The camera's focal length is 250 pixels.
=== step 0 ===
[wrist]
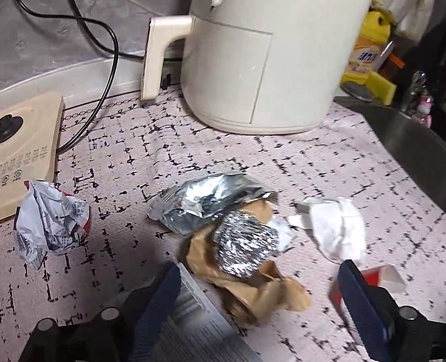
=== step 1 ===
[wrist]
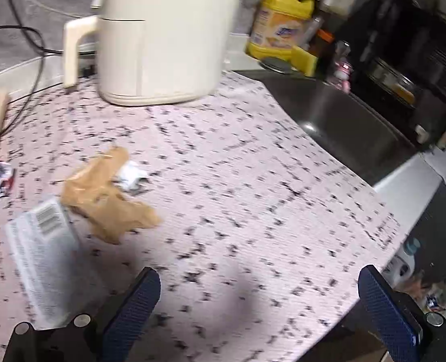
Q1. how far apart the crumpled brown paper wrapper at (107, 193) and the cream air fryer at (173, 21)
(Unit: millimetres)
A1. About 218 mm

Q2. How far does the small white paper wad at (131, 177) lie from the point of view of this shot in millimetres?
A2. About 232 mm

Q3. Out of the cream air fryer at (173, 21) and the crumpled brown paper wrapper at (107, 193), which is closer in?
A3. The crumpled brown paper wrapper

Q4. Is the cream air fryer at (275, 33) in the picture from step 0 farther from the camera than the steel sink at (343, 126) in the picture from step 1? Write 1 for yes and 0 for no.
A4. 0

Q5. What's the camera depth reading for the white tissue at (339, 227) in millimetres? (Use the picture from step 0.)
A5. About 206 mm

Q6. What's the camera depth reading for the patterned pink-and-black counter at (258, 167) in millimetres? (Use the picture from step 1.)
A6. About 307 mm

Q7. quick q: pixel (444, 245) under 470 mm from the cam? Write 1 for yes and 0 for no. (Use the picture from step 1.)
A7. 0

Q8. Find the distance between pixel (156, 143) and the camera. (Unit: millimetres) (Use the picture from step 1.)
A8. About 305 mm

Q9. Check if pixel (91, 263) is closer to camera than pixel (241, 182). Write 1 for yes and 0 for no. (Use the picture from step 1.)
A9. 1

